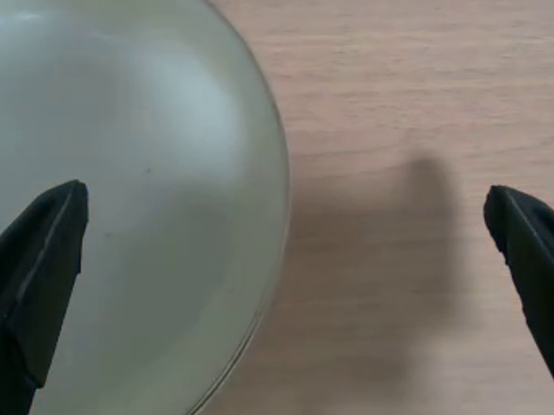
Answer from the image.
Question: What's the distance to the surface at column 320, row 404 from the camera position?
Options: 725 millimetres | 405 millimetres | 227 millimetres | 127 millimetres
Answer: 127 millimetres

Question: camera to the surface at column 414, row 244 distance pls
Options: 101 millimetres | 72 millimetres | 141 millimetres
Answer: 141 millimetres

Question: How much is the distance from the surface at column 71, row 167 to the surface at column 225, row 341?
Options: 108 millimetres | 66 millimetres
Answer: 66 millimetres

